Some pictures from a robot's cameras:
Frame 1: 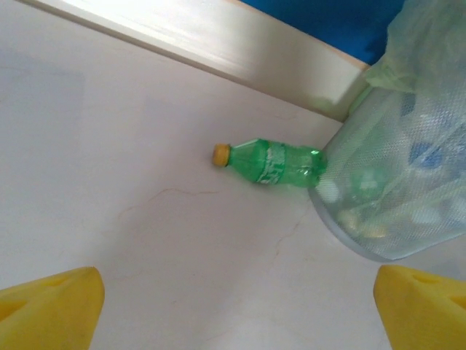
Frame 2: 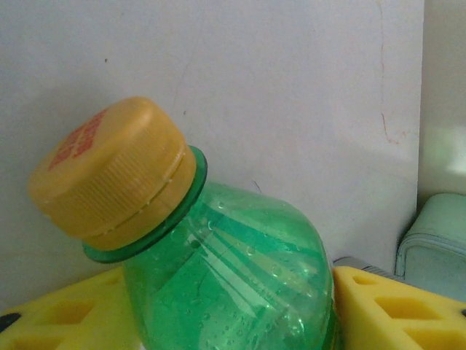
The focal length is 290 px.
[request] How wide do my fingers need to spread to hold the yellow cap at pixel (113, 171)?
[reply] 1.3 inches
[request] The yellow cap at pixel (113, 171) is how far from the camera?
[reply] 2.1 inches
